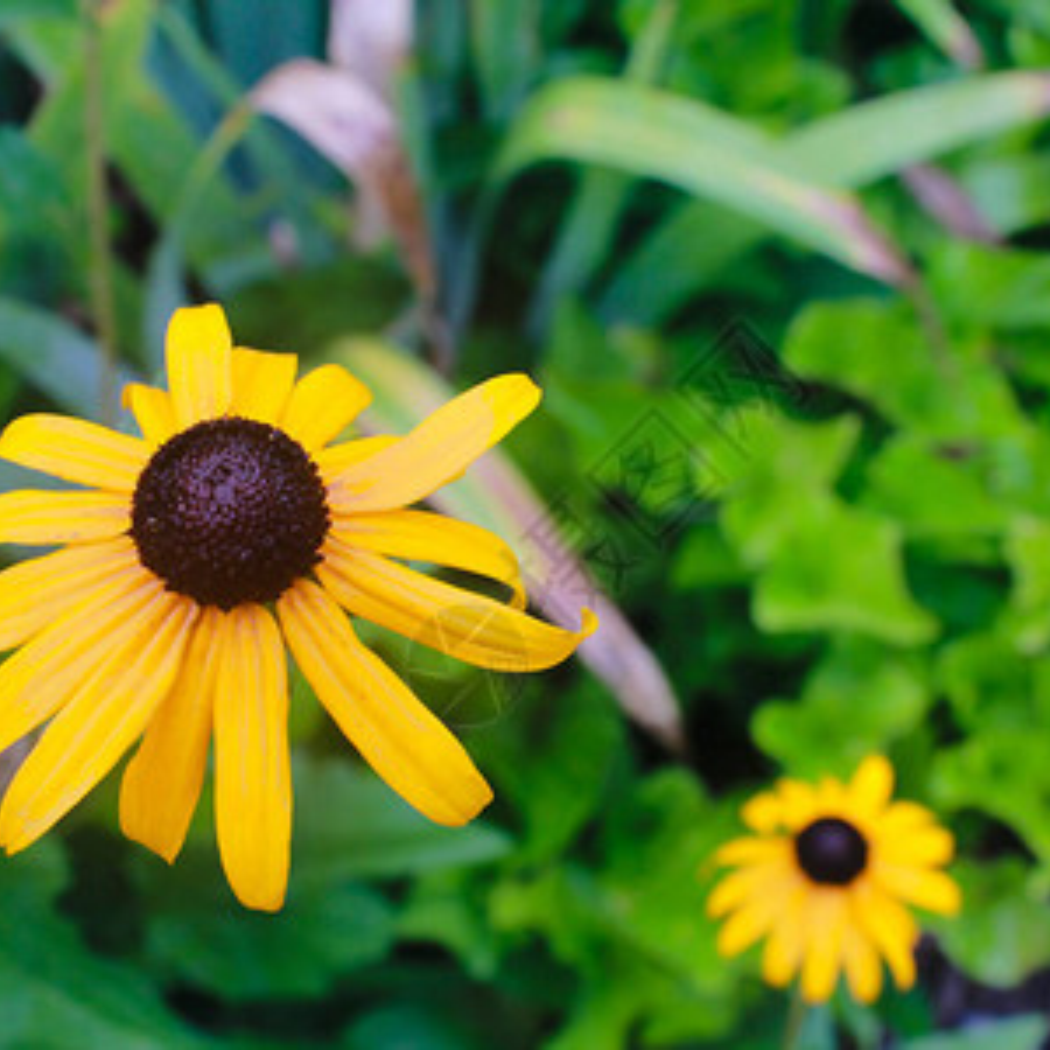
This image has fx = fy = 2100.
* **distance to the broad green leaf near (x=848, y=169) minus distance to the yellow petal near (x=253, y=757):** 223 mm.
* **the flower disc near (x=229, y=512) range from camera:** 206 mm.
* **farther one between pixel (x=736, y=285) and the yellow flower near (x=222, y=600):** Pixel (x=736, y=285).
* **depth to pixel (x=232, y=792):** 198 mm.
